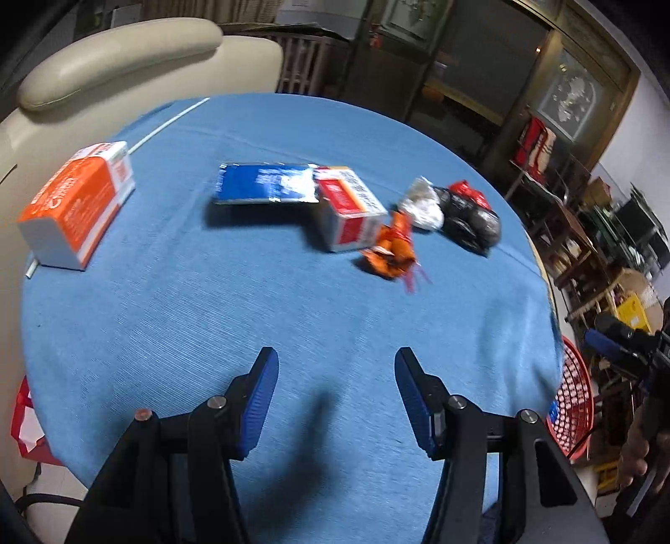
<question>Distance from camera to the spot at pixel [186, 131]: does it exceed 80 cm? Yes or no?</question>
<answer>no</answer>
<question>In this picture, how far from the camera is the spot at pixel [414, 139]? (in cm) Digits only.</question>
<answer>53.4</answer>
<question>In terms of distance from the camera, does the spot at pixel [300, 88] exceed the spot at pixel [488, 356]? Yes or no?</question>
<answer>yes</answer>
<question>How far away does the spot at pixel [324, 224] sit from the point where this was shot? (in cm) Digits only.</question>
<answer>22.7</answer>
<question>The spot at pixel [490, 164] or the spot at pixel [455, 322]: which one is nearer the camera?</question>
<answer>spot at pixel [455, 322]</answer>
